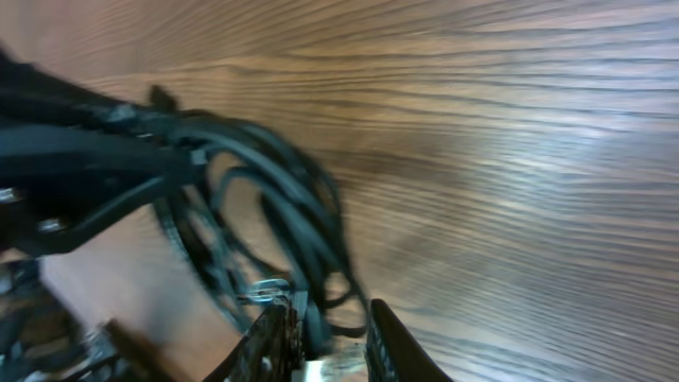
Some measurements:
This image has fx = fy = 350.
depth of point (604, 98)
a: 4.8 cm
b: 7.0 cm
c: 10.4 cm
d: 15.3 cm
d
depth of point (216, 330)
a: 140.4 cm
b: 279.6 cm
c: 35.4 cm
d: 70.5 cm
c
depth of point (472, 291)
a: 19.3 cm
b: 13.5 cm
a
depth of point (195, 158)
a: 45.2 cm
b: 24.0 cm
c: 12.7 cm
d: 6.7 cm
c
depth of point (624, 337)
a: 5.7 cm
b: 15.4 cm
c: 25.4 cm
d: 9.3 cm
b
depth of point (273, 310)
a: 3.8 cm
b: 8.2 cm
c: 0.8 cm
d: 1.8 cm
b
